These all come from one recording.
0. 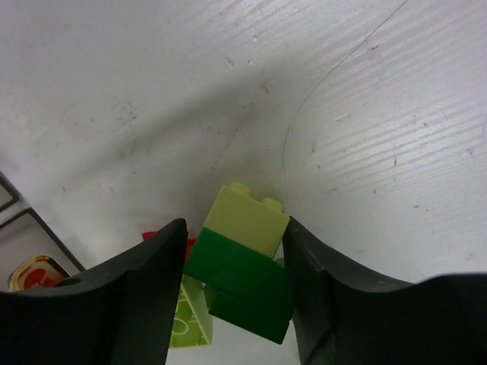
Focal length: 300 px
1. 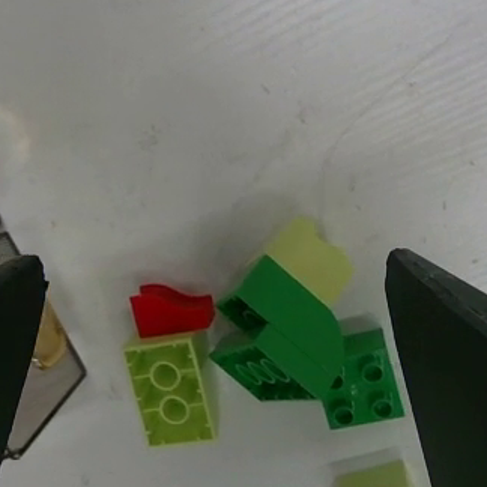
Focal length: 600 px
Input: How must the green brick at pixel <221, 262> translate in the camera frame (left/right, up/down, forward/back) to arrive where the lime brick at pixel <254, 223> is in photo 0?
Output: Right by 0.5 in, up by 0.6 in, forward by 0.2 in.
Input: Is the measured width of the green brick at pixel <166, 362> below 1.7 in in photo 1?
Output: Yes.
